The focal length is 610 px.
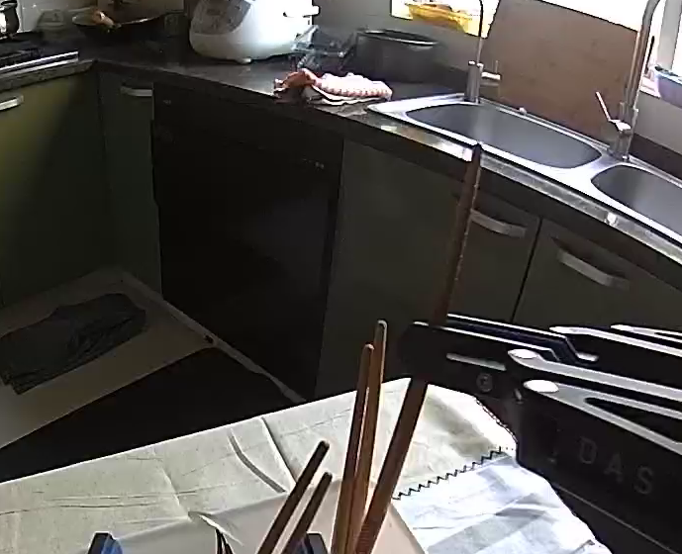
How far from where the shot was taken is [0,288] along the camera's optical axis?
1.59m

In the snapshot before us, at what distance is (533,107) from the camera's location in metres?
1.33

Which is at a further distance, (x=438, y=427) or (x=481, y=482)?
(x=438, y=427)

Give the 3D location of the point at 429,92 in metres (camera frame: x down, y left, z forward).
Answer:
(-0.425, -0.213, 1.350)

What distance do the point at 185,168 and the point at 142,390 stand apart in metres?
0.59

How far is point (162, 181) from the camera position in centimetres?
152.9

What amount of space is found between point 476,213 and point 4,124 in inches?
47.61

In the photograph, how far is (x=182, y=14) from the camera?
1768 millimetres

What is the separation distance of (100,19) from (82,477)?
152.2 centimetres

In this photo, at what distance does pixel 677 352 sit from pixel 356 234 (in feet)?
3.31

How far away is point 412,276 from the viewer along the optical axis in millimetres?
1110

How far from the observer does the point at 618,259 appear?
827 mm

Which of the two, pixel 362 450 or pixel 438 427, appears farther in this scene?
pixel 438 427

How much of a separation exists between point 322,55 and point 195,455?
126.6 cm

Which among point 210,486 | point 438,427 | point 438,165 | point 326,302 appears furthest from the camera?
point 326,302

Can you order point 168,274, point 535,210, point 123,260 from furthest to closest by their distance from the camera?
point 123,260 → point 168,274 → point 535,210

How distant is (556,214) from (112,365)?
124.0 cm

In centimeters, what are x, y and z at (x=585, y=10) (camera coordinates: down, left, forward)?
(-67.4, -62.5, 132.3)

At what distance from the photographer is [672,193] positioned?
109.6 cm

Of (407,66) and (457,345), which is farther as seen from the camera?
(407,66)

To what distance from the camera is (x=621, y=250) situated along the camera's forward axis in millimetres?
817

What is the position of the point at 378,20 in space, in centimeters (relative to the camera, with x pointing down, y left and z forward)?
(-71.3, -13.2, 158.9)

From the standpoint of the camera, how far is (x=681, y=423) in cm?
11.1
